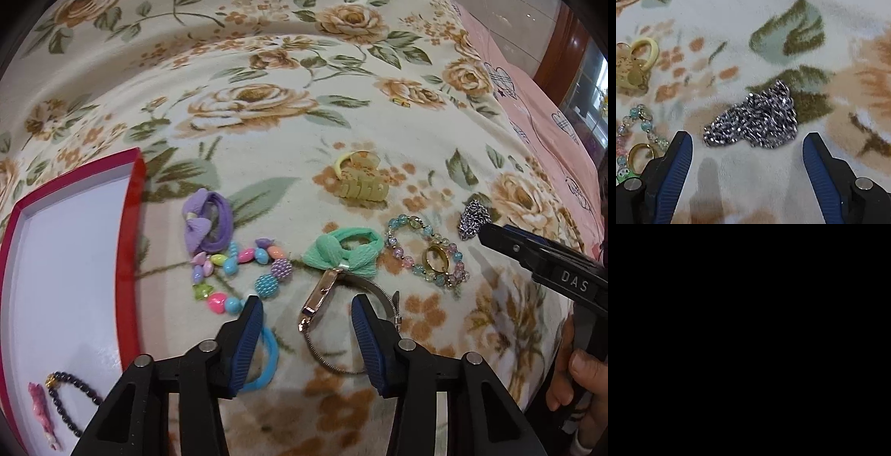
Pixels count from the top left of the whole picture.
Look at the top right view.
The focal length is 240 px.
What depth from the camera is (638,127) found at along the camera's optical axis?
0.518 ft

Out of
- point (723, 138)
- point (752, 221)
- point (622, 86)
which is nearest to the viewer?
point (752, 221)

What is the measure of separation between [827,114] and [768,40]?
66mm

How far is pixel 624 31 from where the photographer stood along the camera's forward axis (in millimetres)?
213

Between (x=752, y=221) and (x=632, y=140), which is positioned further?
(x=632, y=140)

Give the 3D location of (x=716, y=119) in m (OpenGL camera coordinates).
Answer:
(-0.022, -0.004, -0.143)

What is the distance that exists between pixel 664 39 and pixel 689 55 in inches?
1.45

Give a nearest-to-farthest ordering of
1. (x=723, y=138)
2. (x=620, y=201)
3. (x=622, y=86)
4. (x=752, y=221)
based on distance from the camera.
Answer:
1. (x=620, y=201)
2. (x=752, y=221)
3. (x=723, y=138)
4. (x=622, y=86)

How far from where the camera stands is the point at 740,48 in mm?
162

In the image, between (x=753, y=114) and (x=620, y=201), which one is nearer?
(x=620, y=201)

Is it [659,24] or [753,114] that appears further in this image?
[659,24]

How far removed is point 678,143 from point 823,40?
10.6cm

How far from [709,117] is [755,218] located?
66 millimetres

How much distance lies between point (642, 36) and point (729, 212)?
172 millimetres

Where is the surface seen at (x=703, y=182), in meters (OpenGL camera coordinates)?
(-0.026, -0.039, -0.127)

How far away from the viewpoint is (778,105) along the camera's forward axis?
0.136 metres

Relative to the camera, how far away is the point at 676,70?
0.559 ft

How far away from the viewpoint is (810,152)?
4.22 inches

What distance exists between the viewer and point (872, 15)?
0.143m

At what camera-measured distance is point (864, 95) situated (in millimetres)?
122

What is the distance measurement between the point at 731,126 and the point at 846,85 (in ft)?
0.225

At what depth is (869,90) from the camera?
4.82 inches

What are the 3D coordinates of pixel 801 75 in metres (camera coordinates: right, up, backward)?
(0.028, 0.021, -0.140)
